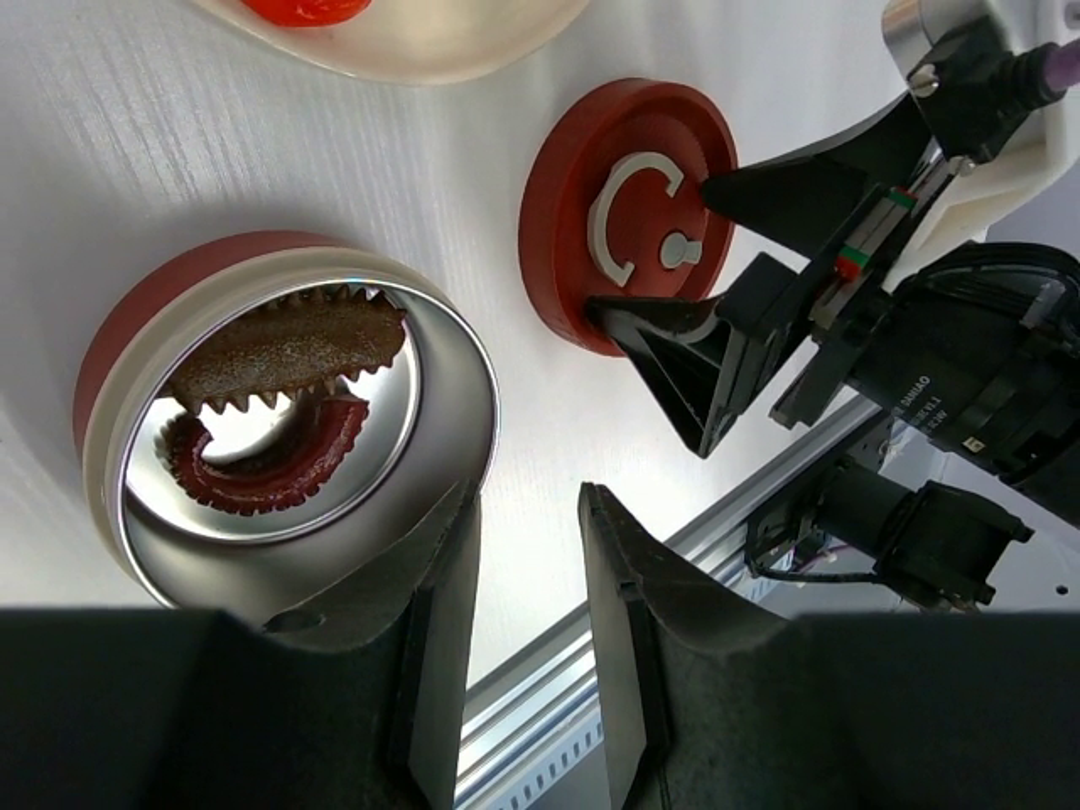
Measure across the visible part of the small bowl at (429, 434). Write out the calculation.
Real span ≈ 10.2 cm
Edges: (100, 530), (437, 291)
Span in the image = √((437 − 100)² + (530 − 291)²) = 413 px
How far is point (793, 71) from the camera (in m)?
0.324
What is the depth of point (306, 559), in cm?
22.5
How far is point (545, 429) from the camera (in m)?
0.312
